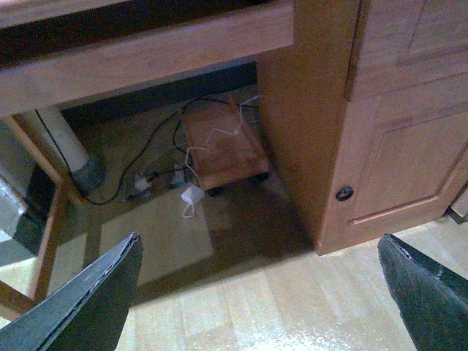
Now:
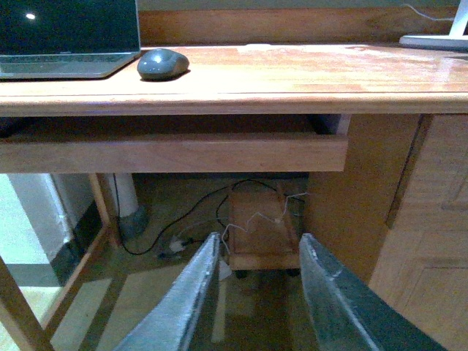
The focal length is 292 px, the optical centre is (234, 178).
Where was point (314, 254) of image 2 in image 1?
on the gripper
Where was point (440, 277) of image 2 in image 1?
[398, 138]
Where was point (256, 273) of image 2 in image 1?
[227, 188]
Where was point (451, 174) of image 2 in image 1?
[403, 23]
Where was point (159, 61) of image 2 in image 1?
out of view
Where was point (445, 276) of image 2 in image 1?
[403, 136]
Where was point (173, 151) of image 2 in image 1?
[93, 63]
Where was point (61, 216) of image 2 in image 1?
[4, 188]
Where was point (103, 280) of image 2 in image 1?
[78, 238]
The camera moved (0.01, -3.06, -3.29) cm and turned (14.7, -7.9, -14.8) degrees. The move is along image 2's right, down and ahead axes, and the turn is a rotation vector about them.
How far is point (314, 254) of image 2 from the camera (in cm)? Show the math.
Match in image 1: it moves with the camera, so can't triangulate
Depth by eye: about 8.6 cm
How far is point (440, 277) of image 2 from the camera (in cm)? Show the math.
Match in image 1: (398, 138)
Lens distortion: small
Corrected for the turn = (398, 138) rotated by (-14.7, 7.9, 14.8) degrees = (454, 266)
Disparity in x = 454 - 440 = 14 px
Pixels from centre = 454 - 234 = 220 px
Depth = (focal length * move right - pixels from centre * move ahead) / disparity = (292 * 0.01 - 220 * (-3.29)) / 14 = (2.92 - (-723.8)) / 14 = 726.72 / 14 = 51.9 cm
